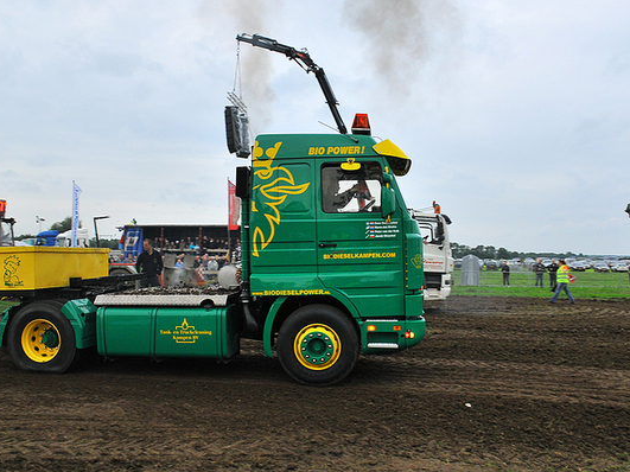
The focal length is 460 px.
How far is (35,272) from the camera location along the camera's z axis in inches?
234

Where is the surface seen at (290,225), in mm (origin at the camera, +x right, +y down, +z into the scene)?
(-297, -120, 5510)

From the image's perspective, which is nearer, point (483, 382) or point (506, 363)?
point (483, 382)

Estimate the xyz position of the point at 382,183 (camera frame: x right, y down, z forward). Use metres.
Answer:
(0.79, -0.62, 5.48)

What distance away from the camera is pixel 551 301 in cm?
1593

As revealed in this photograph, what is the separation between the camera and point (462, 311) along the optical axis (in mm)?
13836

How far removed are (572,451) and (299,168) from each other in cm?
386

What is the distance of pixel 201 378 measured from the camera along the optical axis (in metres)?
5.88

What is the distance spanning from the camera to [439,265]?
1256 cm

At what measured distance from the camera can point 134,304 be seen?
5.84m

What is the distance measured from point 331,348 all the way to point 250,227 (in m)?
1.73

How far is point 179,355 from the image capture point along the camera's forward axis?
5683mm

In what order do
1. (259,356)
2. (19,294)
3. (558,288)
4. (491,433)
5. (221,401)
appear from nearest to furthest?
(491,433), (221,401), (19,294), (259,356), (558,288)

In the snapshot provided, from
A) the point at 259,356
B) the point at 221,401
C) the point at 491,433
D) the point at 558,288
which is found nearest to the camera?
the point at 491,433

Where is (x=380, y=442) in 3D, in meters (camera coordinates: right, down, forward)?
(0.55, 1.76, 3.95)

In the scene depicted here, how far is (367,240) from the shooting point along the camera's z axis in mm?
5439

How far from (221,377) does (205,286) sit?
1470 mm

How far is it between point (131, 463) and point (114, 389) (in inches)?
81.0

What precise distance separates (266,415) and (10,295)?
13.0 feet

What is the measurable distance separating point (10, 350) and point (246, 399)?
3.39 meters

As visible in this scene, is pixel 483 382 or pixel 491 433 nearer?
pixel 491 433

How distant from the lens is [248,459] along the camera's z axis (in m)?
3.60

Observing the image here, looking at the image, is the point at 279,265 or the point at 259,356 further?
the point at 259,356
